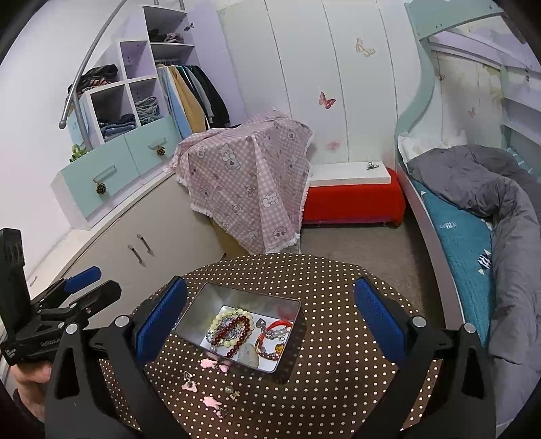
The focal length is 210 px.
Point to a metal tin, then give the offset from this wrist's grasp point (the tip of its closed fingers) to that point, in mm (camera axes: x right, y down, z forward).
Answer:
[192, 315], offset (-107, 94, 123)

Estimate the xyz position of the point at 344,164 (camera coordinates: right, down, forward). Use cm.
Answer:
(55.6, -42.0, 145.9)

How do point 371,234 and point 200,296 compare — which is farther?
point 371,234

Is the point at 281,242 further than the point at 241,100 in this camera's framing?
No

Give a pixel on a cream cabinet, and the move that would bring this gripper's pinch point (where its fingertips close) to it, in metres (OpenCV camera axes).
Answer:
(152, 230), offset (-0.547, 0.007, 0.735)

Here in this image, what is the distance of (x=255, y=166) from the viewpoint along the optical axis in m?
0.912

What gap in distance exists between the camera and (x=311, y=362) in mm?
214

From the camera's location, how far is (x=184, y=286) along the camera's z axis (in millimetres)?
103

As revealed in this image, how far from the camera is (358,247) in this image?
128.4cm

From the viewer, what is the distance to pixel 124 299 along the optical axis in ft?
2.254

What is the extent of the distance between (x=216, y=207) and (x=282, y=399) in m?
1.042

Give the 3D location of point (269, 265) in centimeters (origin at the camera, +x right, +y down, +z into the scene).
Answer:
(0.0, 8.2, 37.6)

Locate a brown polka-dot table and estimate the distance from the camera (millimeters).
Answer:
[338, 304], 274 millimeters

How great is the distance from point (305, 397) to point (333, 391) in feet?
0.110

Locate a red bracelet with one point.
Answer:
[277,326]

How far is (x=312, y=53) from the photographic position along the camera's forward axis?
1.074 m

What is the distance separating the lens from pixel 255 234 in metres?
1.111

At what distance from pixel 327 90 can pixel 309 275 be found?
137.8 centimetres

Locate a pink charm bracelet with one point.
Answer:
(211,402)

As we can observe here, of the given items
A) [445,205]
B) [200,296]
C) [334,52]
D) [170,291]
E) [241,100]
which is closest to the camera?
[170,291]

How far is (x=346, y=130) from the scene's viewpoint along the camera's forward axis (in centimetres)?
135.5

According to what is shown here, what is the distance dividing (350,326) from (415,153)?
4.361 feet
